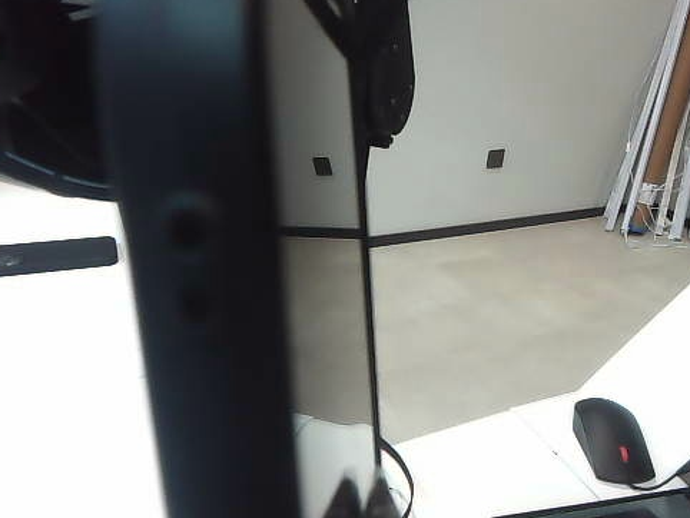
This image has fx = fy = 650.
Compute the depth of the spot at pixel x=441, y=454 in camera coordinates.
approx. 0.66m
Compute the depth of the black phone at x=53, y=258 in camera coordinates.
approx. 0.98m
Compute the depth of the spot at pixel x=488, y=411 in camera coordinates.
approx. 2.02m
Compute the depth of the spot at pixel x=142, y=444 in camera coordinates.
approx. 0.65m
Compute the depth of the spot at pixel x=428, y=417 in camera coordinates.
approx. 1.98m
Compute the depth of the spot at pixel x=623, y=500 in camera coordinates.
approx. 0.57m
